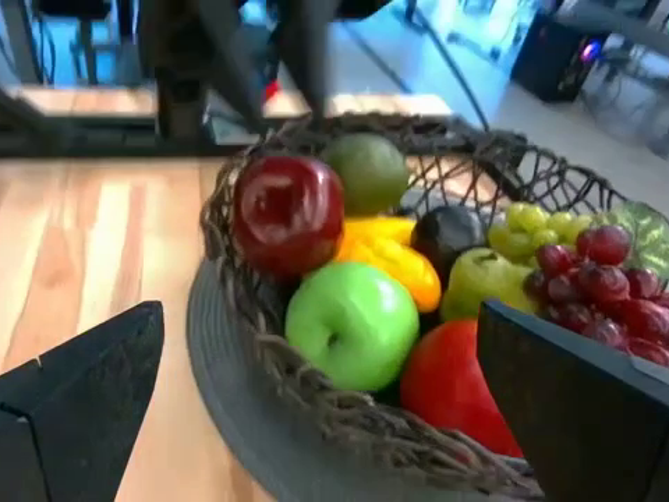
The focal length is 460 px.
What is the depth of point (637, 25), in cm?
262.6
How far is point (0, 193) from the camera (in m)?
0.43
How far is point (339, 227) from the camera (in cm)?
29.0
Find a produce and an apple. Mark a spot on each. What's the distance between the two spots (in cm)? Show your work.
Produce: at (286, 197), depth ≈ 28.0 cm
Apple: at (351, 314), depth ≈ 25.5 cm
Offset across the image ≈ 7.7 cm
Depth offset = 28.0 − 25.5 = 2.5 cm
Distance = √(offset across the image² + depth offset²) = √(7.7² + 2.5²) = 8.1 cm
